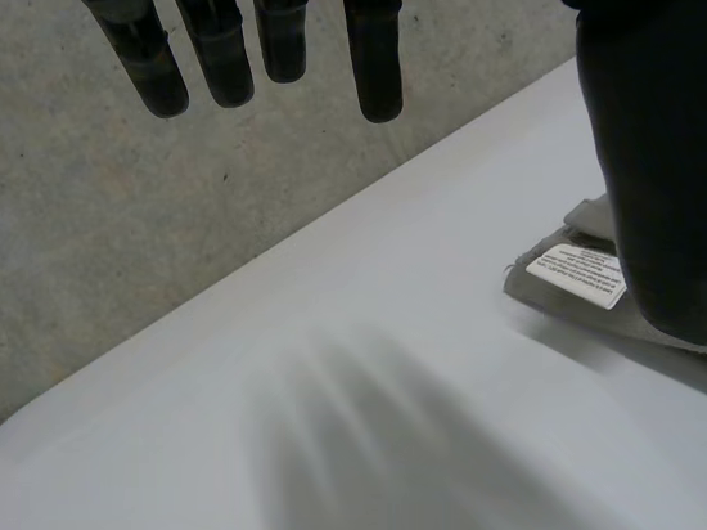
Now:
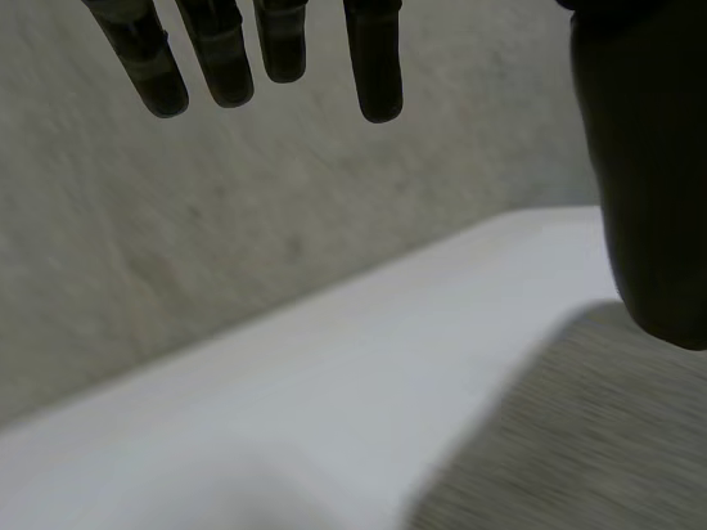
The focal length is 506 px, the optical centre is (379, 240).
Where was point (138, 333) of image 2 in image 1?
[391, 135]
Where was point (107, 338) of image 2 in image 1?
[369, 142]
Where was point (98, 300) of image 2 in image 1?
[357, 110]
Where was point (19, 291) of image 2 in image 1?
[302, 108]
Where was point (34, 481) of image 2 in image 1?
[373, 231]
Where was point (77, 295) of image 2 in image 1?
[341, 107]
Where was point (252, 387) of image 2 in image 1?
[519, 148]
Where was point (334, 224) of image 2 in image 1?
[538, 12]
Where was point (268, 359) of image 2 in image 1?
[517, 131]
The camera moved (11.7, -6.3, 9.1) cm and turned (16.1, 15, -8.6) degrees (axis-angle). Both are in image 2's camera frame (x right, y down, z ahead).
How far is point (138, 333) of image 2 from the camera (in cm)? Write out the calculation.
In image 1: (391, 135)
Lens distortion: small
Corrected for the turn = (391, 135) rotated by (-16.1, -15, 8.6) degrees = (262, 271)
Disparity in x = 262 − 138 = 124 px
Pixels from centre = 262 − 379 = -117 px
Depth = (focal length × move right − pixels from centre × move ahead) / disparity = (506 × 11.7 − (-117) × 9.1) / 124 = (5920.2 − (-1064.7)) / 124 = 6984.9 / 124 = 56.3 cm
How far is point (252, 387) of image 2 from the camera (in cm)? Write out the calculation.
In image 1: (519, 148)
Lens distortion: small
Corrected for the turn = (519, 148) rotated by (-16.1, -15, 8.6) degrees = (383, 304)
Disparity in x = 383 − 252 = 131 px
Pixels from centre = 383 − 379 = 4 px
Depth = (focal length × move right − pixels from centre × move ahead) / disparity = (506 × 11.7 − 4 × 9.1) / 131 = (5920.2 − 36.4) / 131 = 5883.8 / 131 = 44.9 cm
